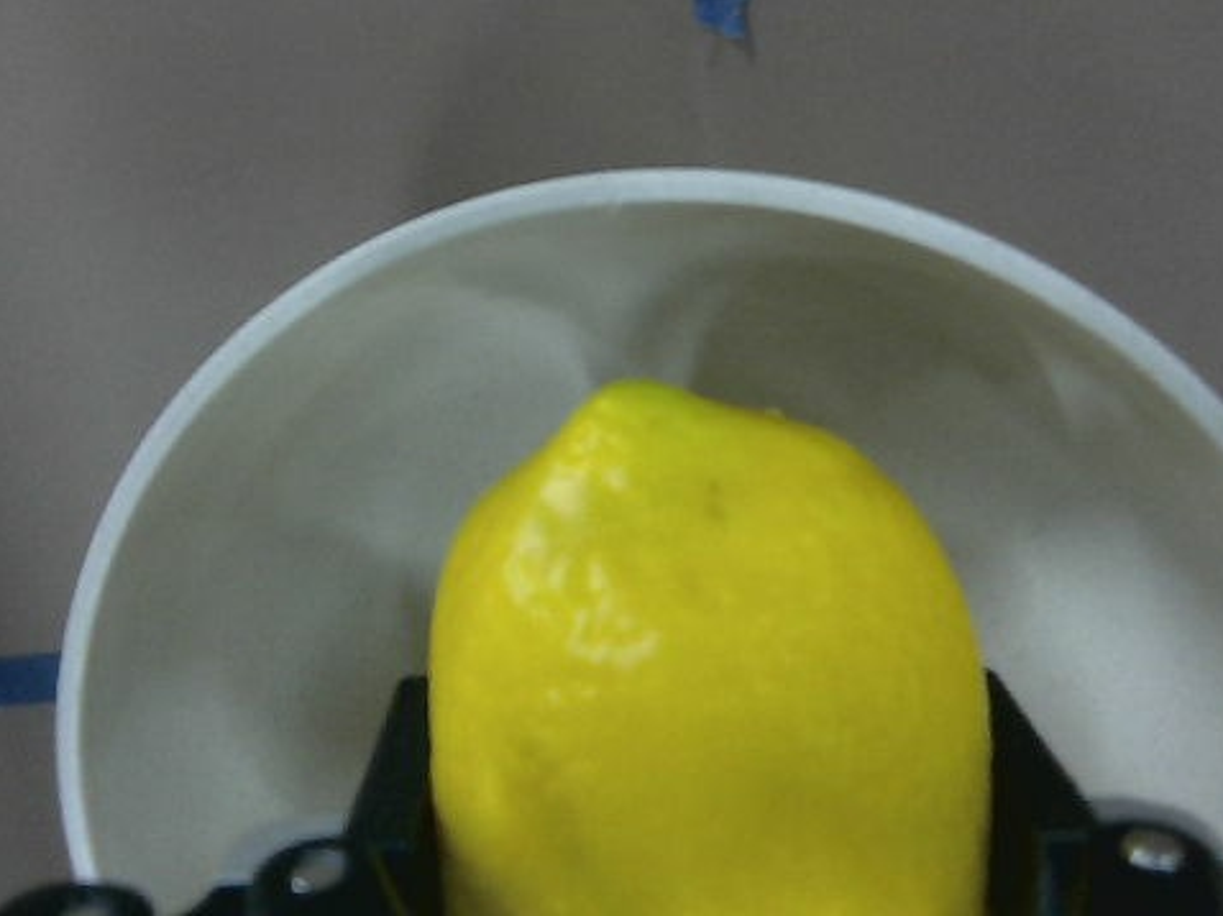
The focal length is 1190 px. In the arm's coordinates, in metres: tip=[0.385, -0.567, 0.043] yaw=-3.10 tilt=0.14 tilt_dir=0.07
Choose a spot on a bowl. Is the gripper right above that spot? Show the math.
Bowl: pixel (1160, 610)
Spot straight below the gripper: (713, 603)
Gap right in the picture ≈ 0.063 m
Gap up in the picture ≈ 0.015 m
Picture right, in the arm's axes = (cos(yaw), sin(yaw)) = (cos(-3.10), sin(-3.10)) = (-0.999, -0.042)
Picture up, in the arm's axes = (-sin(yaw), cos(yaw)) = (0.042, -0.999)
Move = gap right · picture right + gap up · picture up = 0.063 · (-0.999, -0.042) + 0.015 · (0.042, -0.999) = (-0.062, -0.018) m
New position = tip + move = (0.385, -0.567) + (-0.062, -0.018) = (0.323, -0.585) m
Length of the move = √((-0.062)² + (-0.018)²) = 0.065 m
Lined up (within 0.02 m)? 0.065 ≥ 0.02, so no
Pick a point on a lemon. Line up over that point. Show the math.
Lemon: pixel (712, 697)
Spot straight below the gripper: (713, 603)
Gap right in the picture ≈ 0.005 m
Gap up in the picture ≈ 0.025 m, after correcting for the viewing angle (in raw pixels, the point is below the landing spot)
Picture right, in the arm's axes = (cos(yaw), sin(yaw)) = (cos(-3.10), sin(-3.10)) = (-0.999, -0.042)
Picture up, in the arm's axes = (-sin(yaw), cos(yaw)) = (0.042, -0.999)
Move = gap right · picture right + gap up · picture up = 0.005 · (-0.999, -0.042) + 0.025 · (0.042, -0.999) = (-0.004, -0.025) m
New position = tip + move = (0.385, -0.567) + (-0.004, -0.025) = (0.381, -0.592) m
Length of the move = √((-0.004)² + (-0.025)²) = 0.025 m
Already lined up (within 0.02 m)? 0.025 ≥ 0.02, so no
